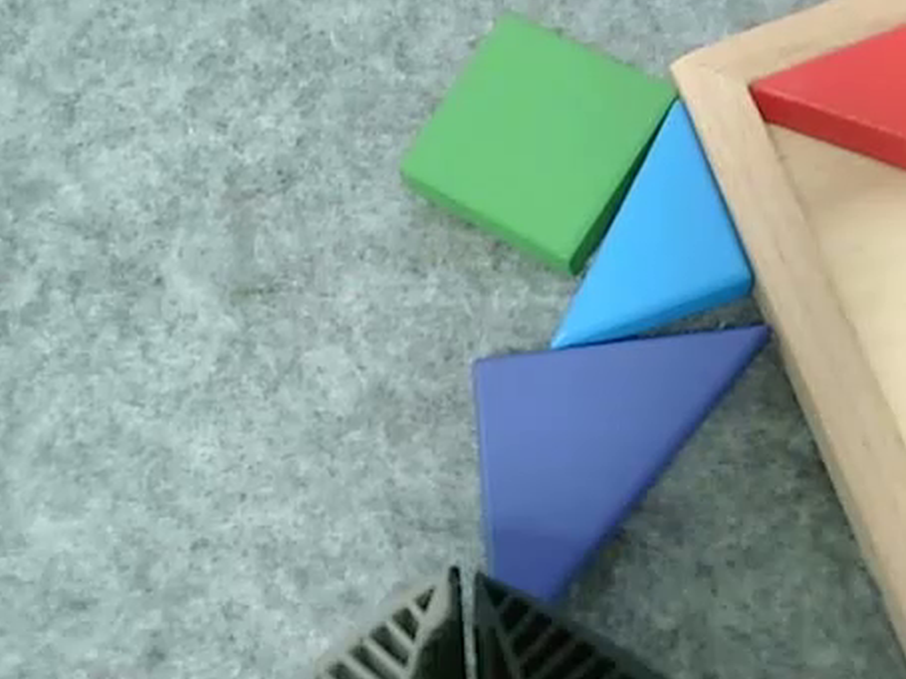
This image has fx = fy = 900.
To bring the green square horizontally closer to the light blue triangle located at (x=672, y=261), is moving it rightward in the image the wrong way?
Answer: no
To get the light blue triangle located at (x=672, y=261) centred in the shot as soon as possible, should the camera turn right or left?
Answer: right
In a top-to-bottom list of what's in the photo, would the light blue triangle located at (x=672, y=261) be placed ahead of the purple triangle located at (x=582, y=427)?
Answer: yes
